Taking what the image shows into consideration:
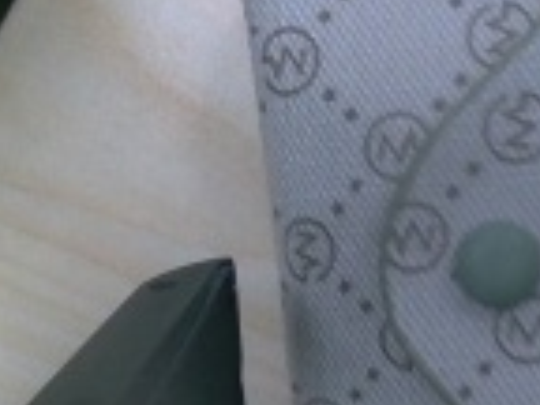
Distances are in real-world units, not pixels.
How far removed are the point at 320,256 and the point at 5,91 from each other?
0.062 m

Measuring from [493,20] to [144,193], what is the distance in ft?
0.203

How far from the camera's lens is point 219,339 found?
0.312 ft

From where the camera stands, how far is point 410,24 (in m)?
0.101

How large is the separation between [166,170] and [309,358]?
40 millimetres

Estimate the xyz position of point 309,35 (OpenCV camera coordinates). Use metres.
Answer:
(0.005, -0.021, 0.105)

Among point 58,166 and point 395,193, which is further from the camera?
point 58,166

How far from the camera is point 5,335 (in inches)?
5.58

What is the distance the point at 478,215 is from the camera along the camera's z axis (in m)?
0.094

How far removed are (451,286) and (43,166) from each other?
0.073 meters

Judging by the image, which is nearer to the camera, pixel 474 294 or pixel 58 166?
pixel 474 294

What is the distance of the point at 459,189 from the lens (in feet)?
0.309

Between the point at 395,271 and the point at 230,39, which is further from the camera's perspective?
the point at 230,39

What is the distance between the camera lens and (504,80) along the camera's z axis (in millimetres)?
92

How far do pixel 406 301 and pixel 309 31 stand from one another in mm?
36

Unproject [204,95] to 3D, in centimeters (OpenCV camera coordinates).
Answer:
(-0.9, -1.6, 13.1)

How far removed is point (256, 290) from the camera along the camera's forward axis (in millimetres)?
130

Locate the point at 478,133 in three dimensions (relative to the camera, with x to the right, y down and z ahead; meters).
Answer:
(0.024, -0.008, 0.093)

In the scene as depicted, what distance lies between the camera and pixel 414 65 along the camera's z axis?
0.101 m

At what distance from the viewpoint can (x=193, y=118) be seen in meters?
0.131

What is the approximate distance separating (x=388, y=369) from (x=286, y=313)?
0.056 ft
